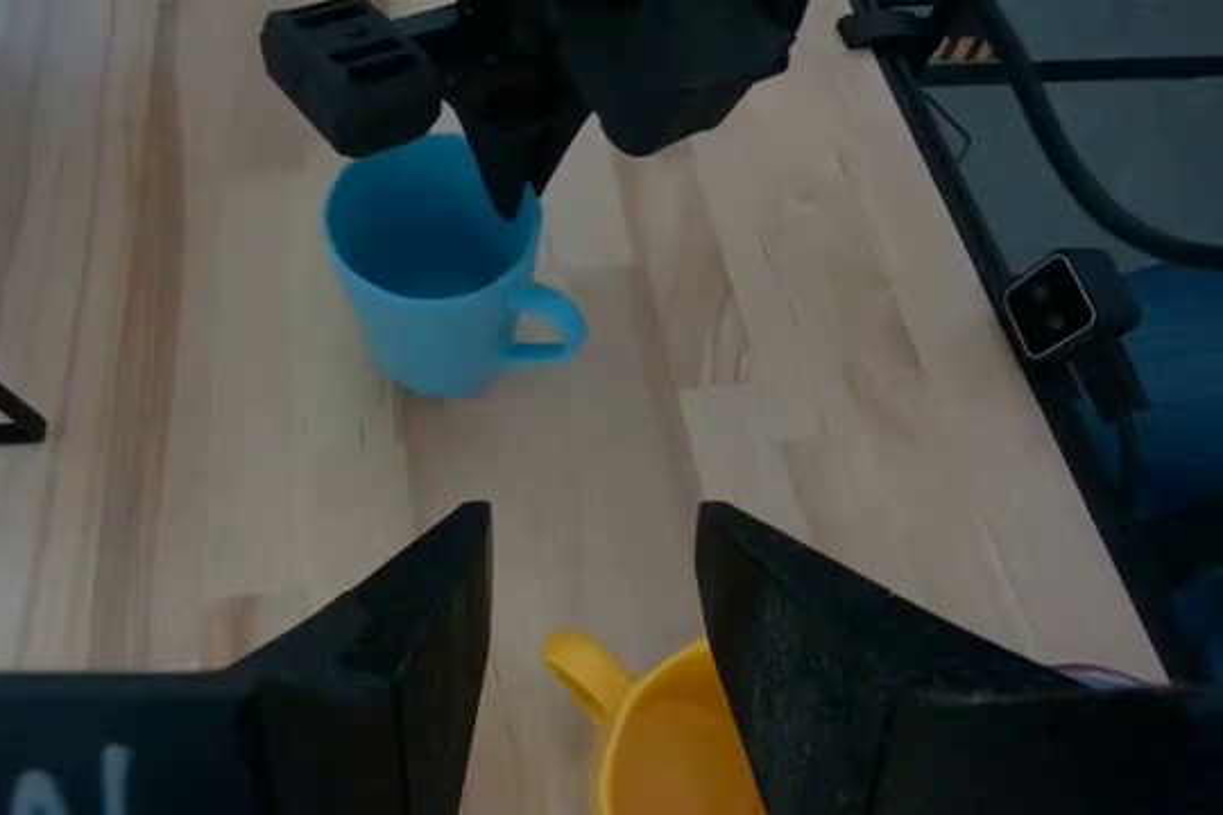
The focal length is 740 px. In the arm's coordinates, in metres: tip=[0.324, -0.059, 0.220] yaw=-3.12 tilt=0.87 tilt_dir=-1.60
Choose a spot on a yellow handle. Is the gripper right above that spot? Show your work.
Yellow handle: pixel (592, 675)
Where the gripper would land: (537, 729)
Gap right in the image: about 0.014 m
Gap up in the image: about 0.007 m
Image right, in the arm's axes = (cos(yaw), sin(yaw)) = (cos(-3.12), sin(-3.12)) = (-1.000, -0.022)
Image up, in the arm's axes = (-sin(yaw), cos(yaw)) = (0.022, -1.000)
Move = gap right * image right + gap up * image up = 0.014 * (-1.000, -0.022) + 0.007 * (0.022, -1.000) = (-0.014, -0.007) m
New position = tip + move = (0.324, -0.059) + (-0.014, -0.007) = (0.310, -0.066) m
Distance to move = sqrt((-0.014)^2 + (-0.007)^2) = 0.016 m
Lined up (within 0.02 m)? 0.016 < 0.02, so yes
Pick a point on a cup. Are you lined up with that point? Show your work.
Cup: pixel (673, 770)
Where the gripper would land: (537, 729)
Gap right in the image: about 0.056 m
Gap up in the image: about -0.016 m
Image right, in the arm's axes = (cos(yaw), sin(yaw)) = (cos(-3.12), sin(-3.12)) = (-1.000, -0.022)
Image up, in the arm's axes = (-sin(yaw), cos(yaw)) = (0.022, -1.000)
Move = gap right * image right + gap up * image up = 0.056 * (-1.000, -0.022) + (-0.016) * (0.022, -1.000) = (-0.056, 0.015) m
New position = tip + move = (0.324, -0.059) + (-0.056, 0.015) = (0.268, -0.044) m
Distance to move = sqrt((-0.056)^2 + 0.015^2) = 0.058 m
Lined up (within 0.02 m)? 0.058 >= 0.02, so no
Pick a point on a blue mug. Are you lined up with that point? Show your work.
Blue mug: pixel (435, 259)
Where the gripper would land: (537, 729)
Gap right in the image: about -0.051 m
Gap up in the image: about 0.200 m
Image right, in the arm's axes = (cos(yaw), sin(yaw)) = (cos(-3.12), sin(-3.12)) = (-1.000, -0.022)
Image up, in the arm's axes = (-sin(yaw), cos(yaw)) = (0.022, -1.000)
Move = gap right * image right + gap up * image up = -0.051 * (-1.000, -0.022) + 0.200 * (0.022, -1.000) = (0.055, -0.199) m
New position = tip + move = (0.324, -0.059) + (0.055, -0.199) = (0.379, -0.258) m
Distance to move = sqrt(0.055^2 + (-0.199)^2) = 0.206 m
Lined up (within 0.02 m)? 0.206 >= 0.02, so no
